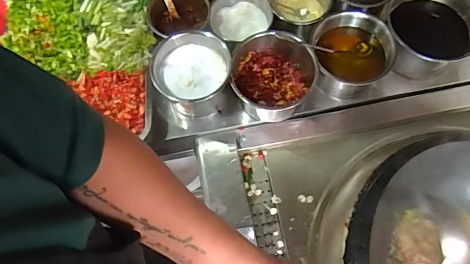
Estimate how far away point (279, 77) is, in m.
0.684
